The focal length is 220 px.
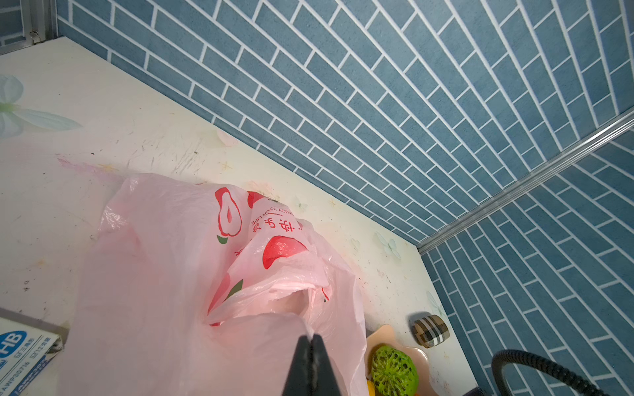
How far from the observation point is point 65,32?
42.8 centimetres

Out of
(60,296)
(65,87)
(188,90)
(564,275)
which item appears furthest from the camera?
(564,275)

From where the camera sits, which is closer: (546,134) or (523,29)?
(523,29)

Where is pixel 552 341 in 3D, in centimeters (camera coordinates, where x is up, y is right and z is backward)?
(-31.1, 63.1, -57.6)

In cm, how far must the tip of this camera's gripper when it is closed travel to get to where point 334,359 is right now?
13.2

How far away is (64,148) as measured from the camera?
0.983 ft

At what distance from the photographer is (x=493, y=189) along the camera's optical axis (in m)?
0.764

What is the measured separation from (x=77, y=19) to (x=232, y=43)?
0.278 meters

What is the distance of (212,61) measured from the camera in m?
0.474

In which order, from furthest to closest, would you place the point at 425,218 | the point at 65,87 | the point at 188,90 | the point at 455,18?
the point at 425,218 → the point at 188,90 → the point at 455,18 → the point at 65,87

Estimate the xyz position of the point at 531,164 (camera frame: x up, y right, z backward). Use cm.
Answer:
(14.0, 68.9, -69.3)

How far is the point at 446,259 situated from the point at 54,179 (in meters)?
1.064

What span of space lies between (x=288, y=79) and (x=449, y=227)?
78.2cm

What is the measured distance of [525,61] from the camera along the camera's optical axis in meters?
0.492

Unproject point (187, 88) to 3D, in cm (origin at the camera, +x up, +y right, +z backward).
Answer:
(26.3, -27.9, -50.7)

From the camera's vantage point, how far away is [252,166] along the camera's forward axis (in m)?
0.534

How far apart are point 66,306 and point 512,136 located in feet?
3.109

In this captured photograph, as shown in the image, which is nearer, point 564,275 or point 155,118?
point 155,118

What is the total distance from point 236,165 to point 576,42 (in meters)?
0.762

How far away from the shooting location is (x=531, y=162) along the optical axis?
0.688 metres

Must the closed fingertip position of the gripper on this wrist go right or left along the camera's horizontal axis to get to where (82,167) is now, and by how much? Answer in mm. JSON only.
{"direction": "left", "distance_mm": 307}

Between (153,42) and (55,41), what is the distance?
0.148m

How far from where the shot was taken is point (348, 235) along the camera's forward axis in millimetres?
624

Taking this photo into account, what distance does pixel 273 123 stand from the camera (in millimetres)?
569

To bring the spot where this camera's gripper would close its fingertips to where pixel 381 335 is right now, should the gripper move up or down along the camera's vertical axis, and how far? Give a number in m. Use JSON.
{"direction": "down", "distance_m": 0.143}

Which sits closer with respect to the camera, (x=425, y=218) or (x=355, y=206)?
(x=355, y=206)

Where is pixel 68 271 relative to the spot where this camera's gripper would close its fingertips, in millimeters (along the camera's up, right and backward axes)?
(-7, -254, -138)
